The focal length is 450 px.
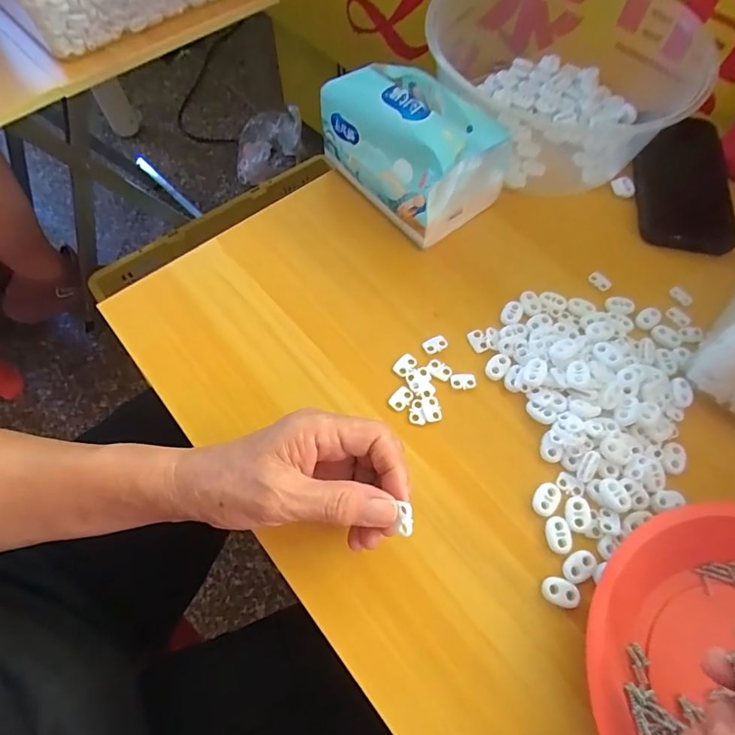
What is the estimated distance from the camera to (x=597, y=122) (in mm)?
441

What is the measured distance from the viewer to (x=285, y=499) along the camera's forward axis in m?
0.23

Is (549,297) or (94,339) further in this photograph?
(94,339)

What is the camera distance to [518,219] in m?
0.41

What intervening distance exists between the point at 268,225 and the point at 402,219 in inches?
4.71

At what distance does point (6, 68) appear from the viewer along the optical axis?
1.603 feet

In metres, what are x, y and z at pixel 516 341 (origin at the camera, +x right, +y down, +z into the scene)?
(0.114, -0.020, 0.348)

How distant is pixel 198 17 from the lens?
539 mm

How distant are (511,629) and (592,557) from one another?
0.07 m

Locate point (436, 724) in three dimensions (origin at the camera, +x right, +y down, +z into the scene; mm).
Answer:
(39, 200, 254)

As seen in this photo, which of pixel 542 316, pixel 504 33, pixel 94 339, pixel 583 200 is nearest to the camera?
pixel 542 316

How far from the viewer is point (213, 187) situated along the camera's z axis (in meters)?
1.12

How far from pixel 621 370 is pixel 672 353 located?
0.06 m

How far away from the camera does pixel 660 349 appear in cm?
35.0

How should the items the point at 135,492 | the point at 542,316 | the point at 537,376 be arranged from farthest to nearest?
the point at 542,316
the point at 537,376
the point at 135,492

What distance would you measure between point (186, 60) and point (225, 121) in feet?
1.15

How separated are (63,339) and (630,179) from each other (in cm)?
101.0

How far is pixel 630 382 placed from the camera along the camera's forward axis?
0.32 meters

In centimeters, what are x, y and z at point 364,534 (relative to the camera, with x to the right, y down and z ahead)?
(-0.2, 9.6, 26.1)

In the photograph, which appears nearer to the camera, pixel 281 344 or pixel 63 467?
pixel 63 467

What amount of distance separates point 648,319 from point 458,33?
0.52 m

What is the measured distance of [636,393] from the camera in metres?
0.32

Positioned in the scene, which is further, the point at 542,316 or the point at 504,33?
the point at 504,33
